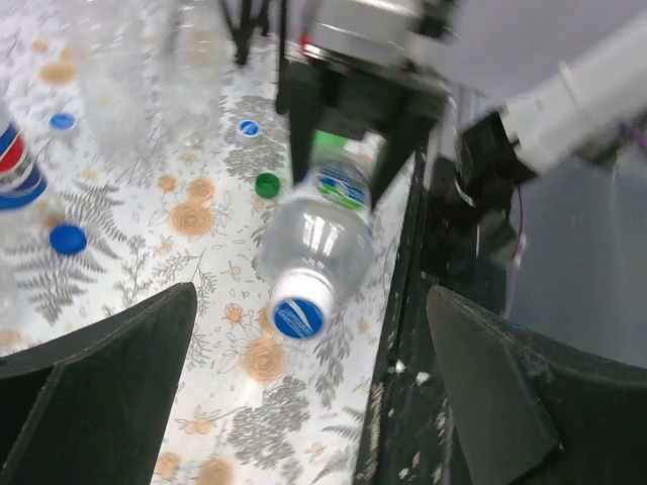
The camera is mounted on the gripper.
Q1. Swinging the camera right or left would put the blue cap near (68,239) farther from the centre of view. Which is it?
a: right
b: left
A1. a

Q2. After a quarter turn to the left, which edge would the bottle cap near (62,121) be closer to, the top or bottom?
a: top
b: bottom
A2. b

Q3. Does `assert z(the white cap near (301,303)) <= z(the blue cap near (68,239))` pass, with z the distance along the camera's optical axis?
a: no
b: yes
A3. b

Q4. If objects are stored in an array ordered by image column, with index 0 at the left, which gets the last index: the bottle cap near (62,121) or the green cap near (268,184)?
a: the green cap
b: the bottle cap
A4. a

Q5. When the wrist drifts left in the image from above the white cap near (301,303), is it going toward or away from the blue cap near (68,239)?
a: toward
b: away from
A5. a

